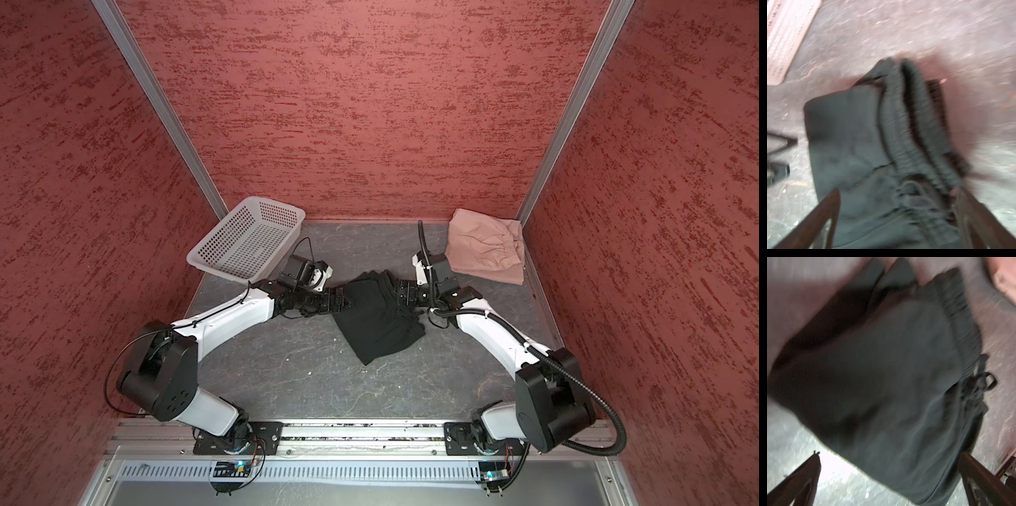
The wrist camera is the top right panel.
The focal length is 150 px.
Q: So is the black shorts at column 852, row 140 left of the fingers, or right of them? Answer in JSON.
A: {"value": "left"}
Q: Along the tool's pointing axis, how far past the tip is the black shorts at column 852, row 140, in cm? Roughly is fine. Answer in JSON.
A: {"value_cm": 11}
